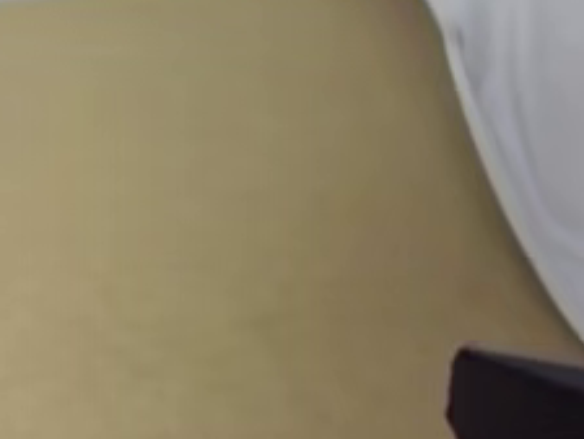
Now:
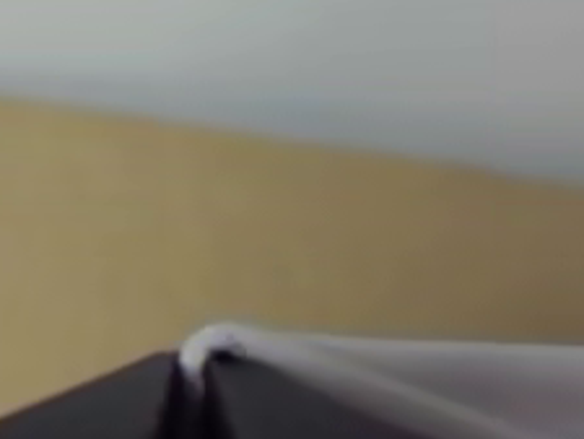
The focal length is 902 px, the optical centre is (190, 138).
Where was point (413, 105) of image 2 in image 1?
out of view
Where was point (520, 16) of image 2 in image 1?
out of view
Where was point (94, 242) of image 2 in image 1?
out of view
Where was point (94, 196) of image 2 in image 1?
out of view
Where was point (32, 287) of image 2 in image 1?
out of view
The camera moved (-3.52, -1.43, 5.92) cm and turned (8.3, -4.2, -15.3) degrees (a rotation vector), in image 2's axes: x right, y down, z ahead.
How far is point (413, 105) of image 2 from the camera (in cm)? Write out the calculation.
Same point in image 1: out of view, so can't triangulate
Depth ≈ 64.1 cm
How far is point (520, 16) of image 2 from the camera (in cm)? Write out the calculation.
Same point in image 1: out of view, so can't triangulate
Depth ≈ 60.2 cm
